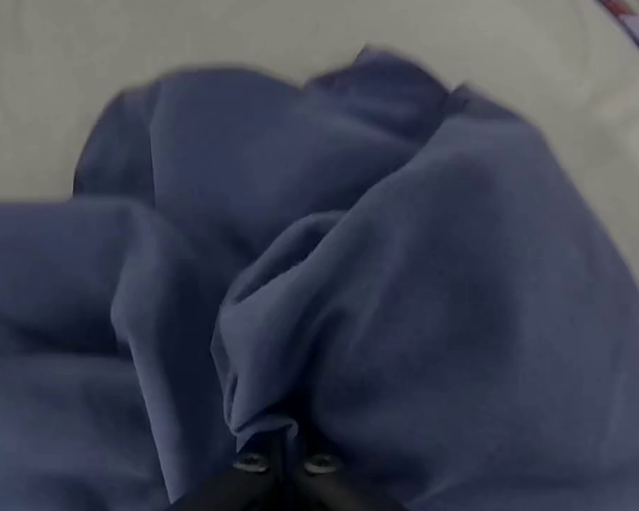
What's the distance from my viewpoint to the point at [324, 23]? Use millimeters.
241 millimeters
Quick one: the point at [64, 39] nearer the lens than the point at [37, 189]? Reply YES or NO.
NO
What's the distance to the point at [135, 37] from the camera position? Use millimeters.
216 millimeters
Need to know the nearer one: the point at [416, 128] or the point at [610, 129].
the point at [416, 128]
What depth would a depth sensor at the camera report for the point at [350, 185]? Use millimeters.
157 millimeters
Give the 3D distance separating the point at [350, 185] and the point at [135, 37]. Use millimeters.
181 millimeters
